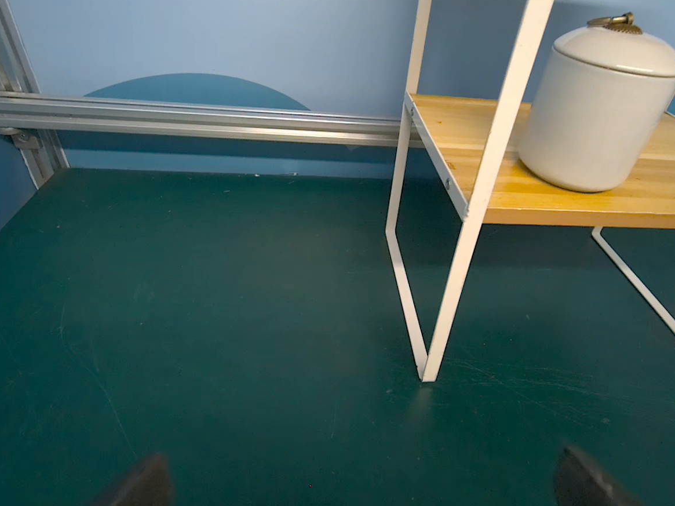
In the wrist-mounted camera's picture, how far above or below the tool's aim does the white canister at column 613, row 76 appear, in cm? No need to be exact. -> 6 cm up
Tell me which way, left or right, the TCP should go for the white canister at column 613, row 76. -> Right
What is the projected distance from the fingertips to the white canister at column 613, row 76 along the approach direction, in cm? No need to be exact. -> 17 cm
